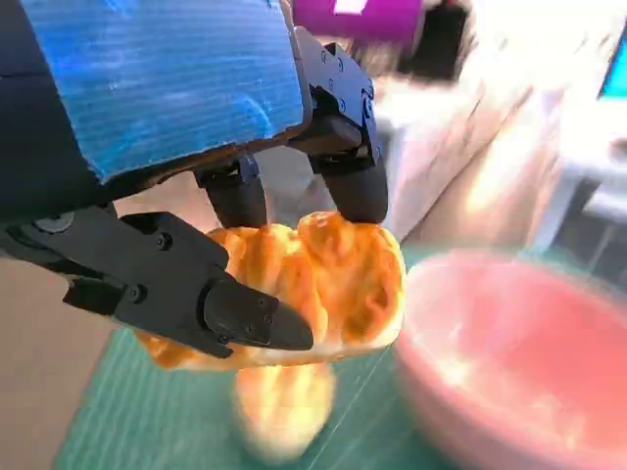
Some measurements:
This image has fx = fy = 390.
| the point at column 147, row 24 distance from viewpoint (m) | 0.054 |
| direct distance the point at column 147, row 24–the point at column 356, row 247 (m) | 0.102 |
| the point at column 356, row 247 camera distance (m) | 0.142 |
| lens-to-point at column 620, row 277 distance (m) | 1.056 |
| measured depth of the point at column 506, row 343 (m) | 0.350 |
